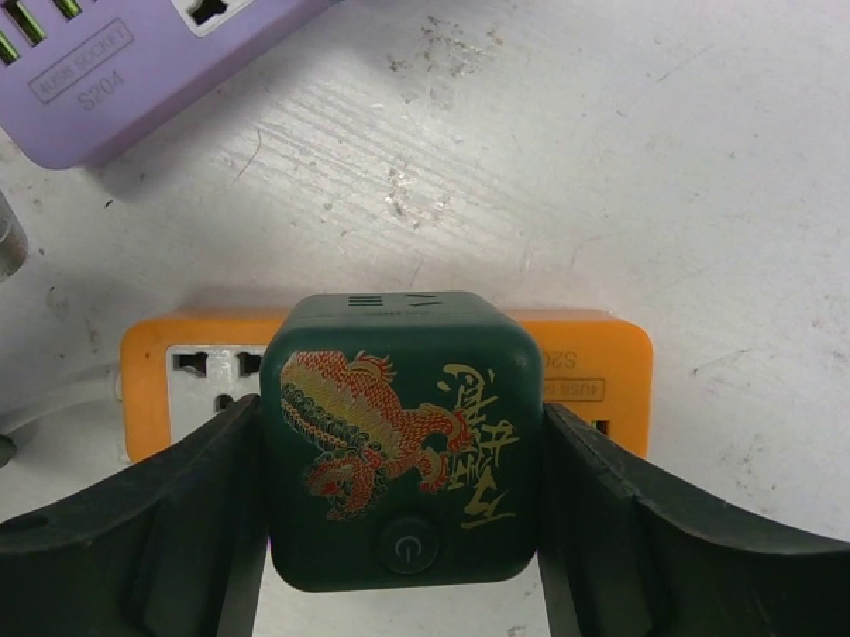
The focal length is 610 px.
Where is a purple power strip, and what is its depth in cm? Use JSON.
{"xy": [82, 68], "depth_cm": 17.2}
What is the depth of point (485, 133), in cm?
20.4
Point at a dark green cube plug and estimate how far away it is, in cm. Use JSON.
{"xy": [401, 372], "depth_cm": 11.3}
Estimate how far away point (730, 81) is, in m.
0.200
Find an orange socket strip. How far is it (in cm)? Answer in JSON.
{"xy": [596, 347], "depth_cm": 18.0}
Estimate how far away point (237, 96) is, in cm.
20.5
